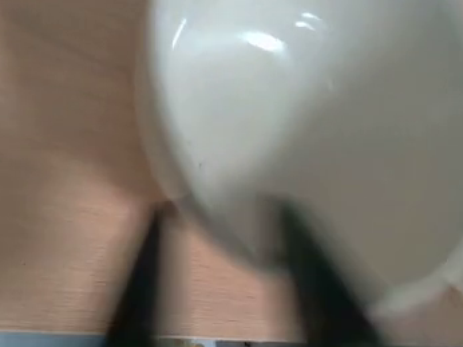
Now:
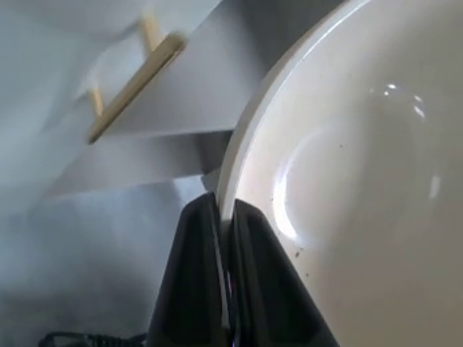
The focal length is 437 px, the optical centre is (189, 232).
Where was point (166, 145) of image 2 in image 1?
hidden
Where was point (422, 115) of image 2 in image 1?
out of view
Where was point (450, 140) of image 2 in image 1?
out of view
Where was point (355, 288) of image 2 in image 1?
out of view
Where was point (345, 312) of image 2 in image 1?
out of view
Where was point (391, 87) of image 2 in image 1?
out of view
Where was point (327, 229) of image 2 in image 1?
out of view
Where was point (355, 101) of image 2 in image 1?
out of view
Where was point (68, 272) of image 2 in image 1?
out of view
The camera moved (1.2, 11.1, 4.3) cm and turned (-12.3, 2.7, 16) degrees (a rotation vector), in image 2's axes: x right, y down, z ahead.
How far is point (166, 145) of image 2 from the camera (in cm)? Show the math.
Same point in image 1: hidden, so can't triangulate
Depth ≈ 86.7 cm
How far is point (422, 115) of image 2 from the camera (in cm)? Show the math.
Same point in image 1: out of view, so can't triangulate
Depth ≈ 14.9 cm
